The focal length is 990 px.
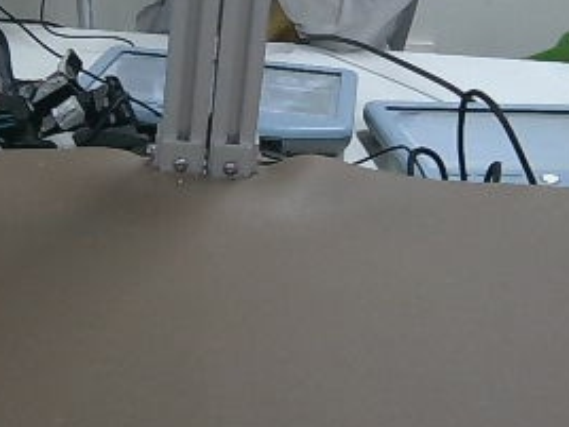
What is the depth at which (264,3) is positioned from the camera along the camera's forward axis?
0.617m

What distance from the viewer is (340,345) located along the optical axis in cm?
51.5

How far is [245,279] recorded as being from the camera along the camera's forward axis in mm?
563

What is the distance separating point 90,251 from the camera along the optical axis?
570 mm

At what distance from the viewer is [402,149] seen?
95.1 centimetres

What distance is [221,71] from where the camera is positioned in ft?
2.064

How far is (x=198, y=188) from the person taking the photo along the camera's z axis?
658mm

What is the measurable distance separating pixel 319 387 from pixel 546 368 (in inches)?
4.79

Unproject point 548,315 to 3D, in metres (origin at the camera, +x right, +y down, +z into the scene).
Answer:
(0.146, 0.056, 0.566)

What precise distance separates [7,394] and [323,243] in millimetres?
227

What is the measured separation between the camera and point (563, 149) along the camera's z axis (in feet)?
3.277

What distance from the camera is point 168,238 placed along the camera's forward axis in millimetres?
593

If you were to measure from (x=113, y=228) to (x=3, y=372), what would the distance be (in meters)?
0.150

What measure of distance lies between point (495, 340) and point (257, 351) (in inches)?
5.05

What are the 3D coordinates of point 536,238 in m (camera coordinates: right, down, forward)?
(0.161, 0.016, 0.647)

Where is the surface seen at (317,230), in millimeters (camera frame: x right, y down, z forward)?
(20, 10, 626)
